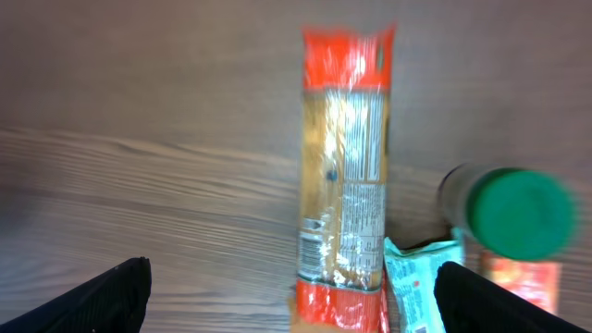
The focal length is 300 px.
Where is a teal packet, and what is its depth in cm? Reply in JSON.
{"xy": [421, 277], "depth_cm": 28.0}
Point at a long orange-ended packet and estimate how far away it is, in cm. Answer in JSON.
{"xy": [342, 185], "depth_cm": 26.9}
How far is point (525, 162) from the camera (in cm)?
27.6
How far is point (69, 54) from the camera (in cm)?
34.3
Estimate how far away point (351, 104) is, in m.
0.261
